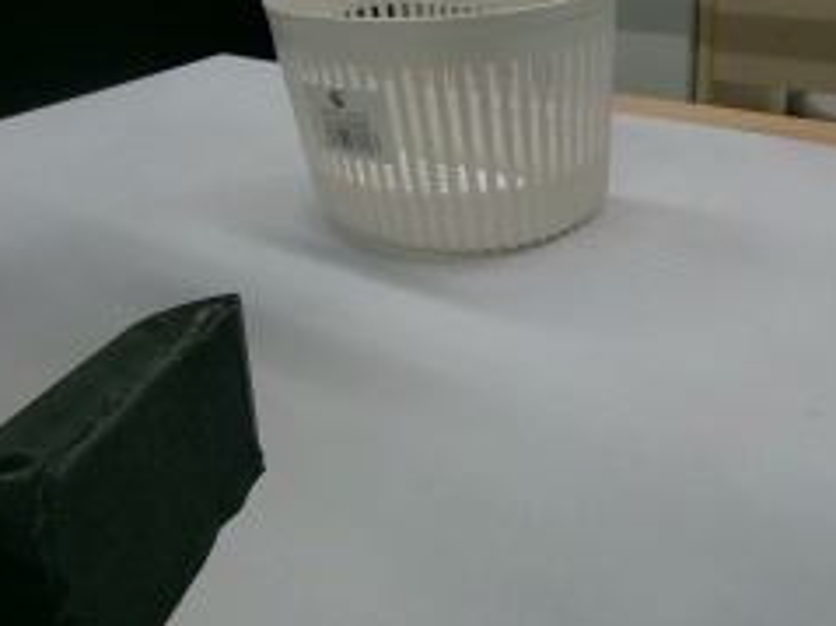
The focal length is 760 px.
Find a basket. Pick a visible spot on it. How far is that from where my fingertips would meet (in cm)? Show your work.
Where the fingertips would meet: at (590, 319), depth ≈ 11.2 cm
Basket: at (445, 61), depth ≈ 28.0 cm
Ahead = object depth − fingertip depth = 28.0 − 11.2 = 16.8 cm
Right of the fingertips ≈ -4.0 cm
Down from the fingertips ≈ -8.5 cm
Straight-line distance = √(ahead² + right² + down²) = √(16.8² + (-4.0)² + (-8.5)²) = 19.2 cm
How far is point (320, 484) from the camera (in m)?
0.216
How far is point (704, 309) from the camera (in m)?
0.282
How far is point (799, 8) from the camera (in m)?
1.380
